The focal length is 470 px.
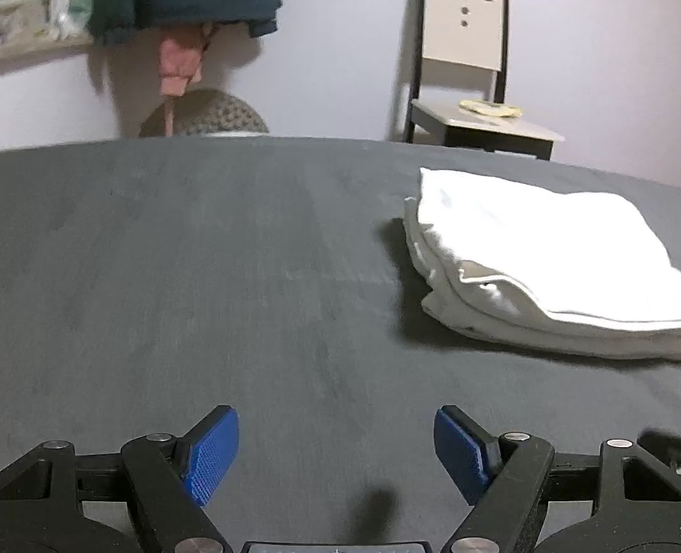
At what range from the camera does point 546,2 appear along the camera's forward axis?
1591mm

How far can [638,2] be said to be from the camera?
1586 millimetres

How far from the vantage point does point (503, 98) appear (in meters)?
1.711

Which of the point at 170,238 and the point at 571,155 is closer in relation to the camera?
the point at 170,238

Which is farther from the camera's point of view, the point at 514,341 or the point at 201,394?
the point at 514,341

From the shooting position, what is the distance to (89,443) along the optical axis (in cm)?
18.8

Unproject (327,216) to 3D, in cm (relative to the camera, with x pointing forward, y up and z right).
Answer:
(43.0, 5.4, -1.2)

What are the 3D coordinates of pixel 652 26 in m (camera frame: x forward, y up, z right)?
(1.645, 1.192, 1.453)

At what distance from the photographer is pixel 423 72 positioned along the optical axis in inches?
65.76

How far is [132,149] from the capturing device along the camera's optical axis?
0.571 m

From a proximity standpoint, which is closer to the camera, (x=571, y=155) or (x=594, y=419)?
(x=594, y=419)

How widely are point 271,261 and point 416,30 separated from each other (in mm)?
1616

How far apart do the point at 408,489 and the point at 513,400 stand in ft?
0.290

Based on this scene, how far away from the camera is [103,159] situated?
0.532 meters

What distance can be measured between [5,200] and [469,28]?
1680 millimetres

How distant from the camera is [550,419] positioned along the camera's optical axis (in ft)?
0.759

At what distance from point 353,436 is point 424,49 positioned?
168.9 cm
